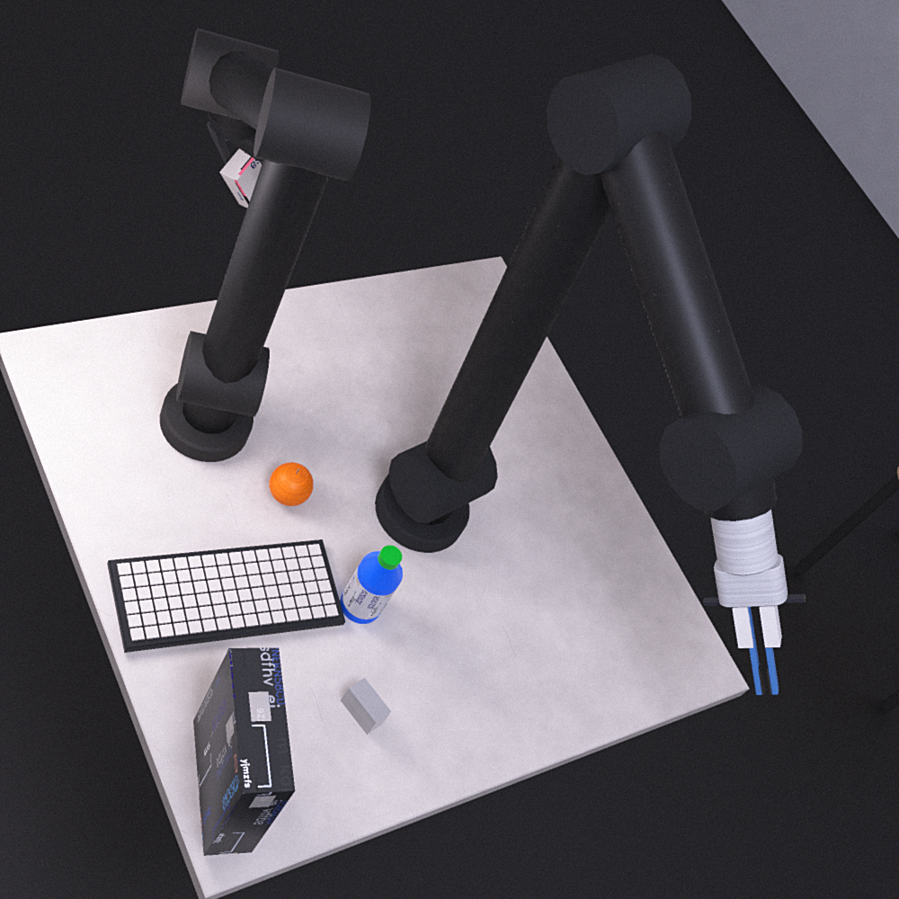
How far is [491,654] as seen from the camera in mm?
1964

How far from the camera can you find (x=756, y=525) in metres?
1.505

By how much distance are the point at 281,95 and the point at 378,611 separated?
2.408 feet

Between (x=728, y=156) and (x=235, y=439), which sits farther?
(x=728, y=156)

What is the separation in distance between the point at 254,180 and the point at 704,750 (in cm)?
164.4

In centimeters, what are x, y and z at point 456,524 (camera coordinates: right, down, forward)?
(1.0, 10.9, 202.4)

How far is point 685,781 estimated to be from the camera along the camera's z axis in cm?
297.3

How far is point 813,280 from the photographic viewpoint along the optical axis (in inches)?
160.04

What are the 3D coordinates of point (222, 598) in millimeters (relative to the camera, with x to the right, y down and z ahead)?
(-302, 198, 1850)

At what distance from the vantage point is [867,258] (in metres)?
4.211

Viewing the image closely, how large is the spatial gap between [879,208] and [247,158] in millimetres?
2820

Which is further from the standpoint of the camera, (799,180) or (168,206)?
(799,180)

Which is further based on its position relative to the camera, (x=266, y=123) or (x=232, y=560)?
(x=232, y=560)

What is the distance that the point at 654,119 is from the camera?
1445 mm

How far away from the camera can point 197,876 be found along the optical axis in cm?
165.6

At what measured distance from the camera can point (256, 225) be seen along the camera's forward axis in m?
1.638

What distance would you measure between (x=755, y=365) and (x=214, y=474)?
2.164m

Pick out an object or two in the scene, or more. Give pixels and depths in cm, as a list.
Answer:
- box (243, 752): 153.1 cm
- keyboard (223, 594): 185.6 cm
